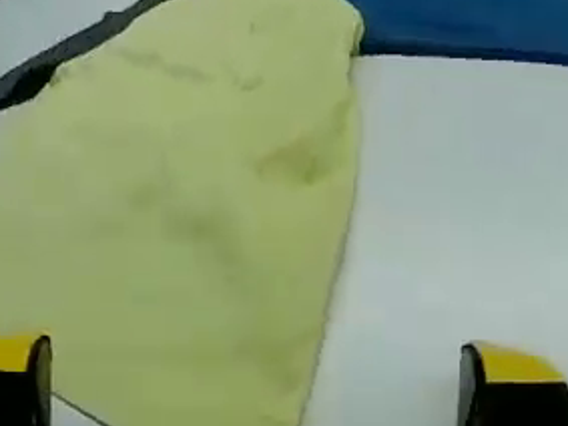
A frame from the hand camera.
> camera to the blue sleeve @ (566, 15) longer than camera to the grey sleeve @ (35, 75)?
nope
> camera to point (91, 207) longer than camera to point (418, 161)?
yep
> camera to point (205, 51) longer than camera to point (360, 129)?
yep
